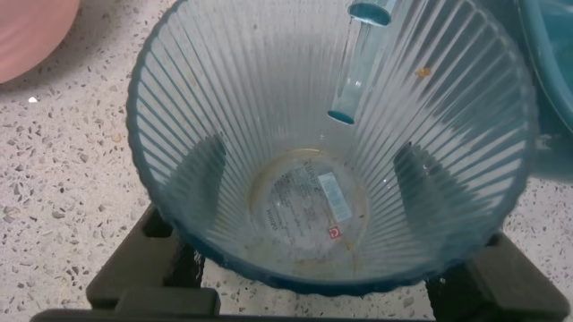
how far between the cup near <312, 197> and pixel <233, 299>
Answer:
Close to 66 mm.
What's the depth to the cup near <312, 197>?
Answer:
Approximately 156 mm.
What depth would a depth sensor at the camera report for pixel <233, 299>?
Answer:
Looks like 148 mm.
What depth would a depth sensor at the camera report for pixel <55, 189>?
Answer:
Looks like 146 mm.
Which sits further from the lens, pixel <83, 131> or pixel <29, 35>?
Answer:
Pixel <83, 131> is more distant.
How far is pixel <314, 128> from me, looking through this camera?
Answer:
Maybe 153 mm.
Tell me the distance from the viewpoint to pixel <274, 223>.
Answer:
Approximately 151 mm.
